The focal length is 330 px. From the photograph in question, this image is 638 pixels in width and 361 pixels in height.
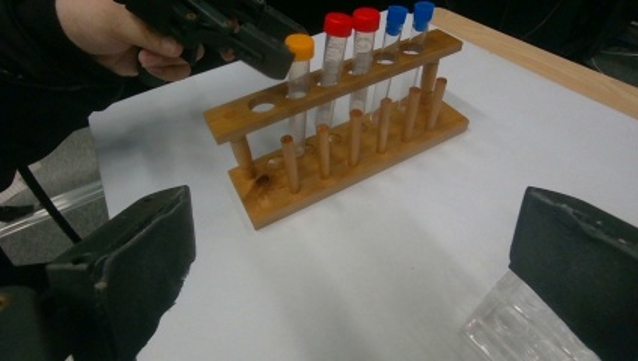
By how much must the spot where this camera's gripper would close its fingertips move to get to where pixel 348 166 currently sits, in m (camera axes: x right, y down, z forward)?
(0.019, -0.019, 0.190)

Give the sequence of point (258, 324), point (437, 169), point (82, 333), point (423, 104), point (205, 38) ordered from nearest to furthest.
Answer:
point (82, 333) < point (205, 38) < point (258, 324) < point (437, 169) < point (423, 104)

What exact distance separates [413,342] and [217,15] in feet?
0.80

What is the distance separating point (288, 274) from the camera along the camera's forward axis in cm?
25.1

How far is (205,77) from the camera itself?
1.480ft

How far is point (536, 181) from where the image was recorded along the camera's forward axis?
0.29 m

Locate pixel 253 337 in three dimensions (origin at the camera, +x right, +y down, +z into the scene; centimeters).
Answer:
(-4.4, 10.7, 22.2)

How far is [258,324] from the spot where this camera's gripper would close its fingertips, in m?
0.16

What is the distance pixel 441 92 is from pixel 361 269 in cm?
17.1

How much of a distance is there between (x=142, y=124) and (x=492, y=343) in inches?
16.13

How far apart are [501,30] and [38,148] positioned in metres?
1.59

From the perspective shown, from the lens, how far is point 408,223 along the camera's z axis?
10.82 inches

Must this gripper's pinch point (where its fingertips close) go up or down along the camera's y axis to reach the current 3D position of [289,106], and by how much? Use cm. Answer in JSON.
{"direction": "up", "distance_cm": 6.3}

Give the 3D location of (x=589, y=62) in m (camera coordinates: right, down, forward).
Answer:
(1.229, -0.535, 1.474)

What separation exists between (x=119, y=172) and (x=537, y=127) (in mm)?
440

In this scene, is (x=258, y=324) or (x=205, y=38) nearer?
(x=205, y=38)

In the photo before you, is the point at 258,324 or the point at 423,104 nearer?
the point at 258,324

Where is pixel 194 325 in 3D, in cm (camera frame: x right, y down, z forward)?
(-8.7, 10.3, 23.0)

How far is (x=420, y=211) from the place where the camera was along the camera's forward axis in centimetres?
28.2

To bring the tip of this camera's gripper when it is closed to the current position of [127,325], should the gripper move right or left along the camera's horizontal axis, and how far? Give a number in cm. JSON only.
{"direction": "left", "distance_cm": 4.5}

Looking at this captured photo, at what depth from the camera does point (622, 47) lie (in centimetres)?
156.0

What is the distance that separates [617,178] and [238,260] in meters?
0.34

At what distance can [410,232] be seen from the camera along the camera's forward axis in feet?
0.88

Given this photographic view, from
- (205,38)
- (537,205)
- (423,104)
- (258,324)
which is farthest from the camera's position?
(423,104)

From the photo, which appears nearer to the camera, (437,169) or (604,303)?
(604,303)

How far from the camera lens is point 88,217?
1138 millimetres

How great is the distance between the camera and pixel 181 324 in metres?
0.23
